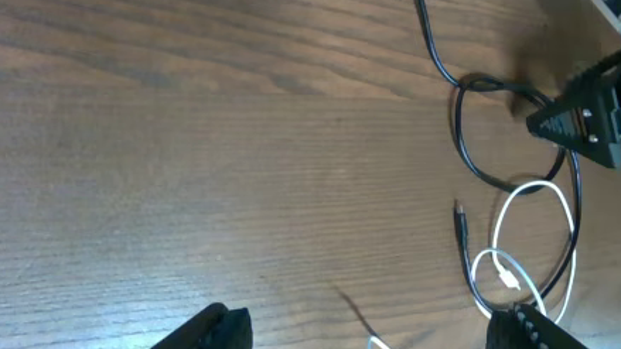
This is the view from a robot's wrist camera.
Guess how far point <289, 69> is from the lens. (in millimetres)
313

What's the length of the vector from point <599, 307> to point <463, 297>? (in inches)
7.1

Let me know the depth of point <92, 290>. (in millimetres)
269

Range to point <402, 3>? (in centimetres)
34.8

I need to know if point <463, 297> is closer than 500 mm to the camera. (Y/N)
Y

